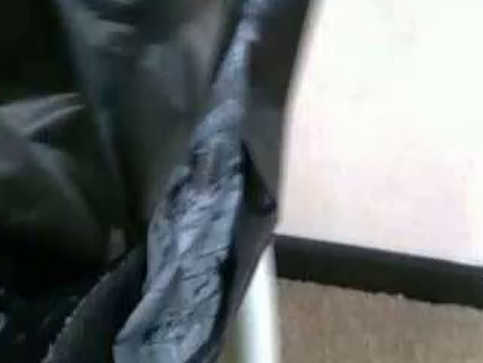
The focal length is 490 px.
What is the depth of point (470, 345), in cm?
55.1
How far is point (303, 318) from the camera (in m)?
0.551
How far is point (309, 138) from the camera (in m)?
0.433
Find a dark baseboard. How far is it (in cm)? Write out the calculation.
Position in the image: (311, 261)
Opposite edges: (429, 302), (436, 259)
Span in the image = √((436 - 429)² + (302 - 259)²) = 44 px
Real span ≈ 4.8 cm
Depth = focal length × real span / span in the image = 490 × 4.8 / 44 = 53.5 cm
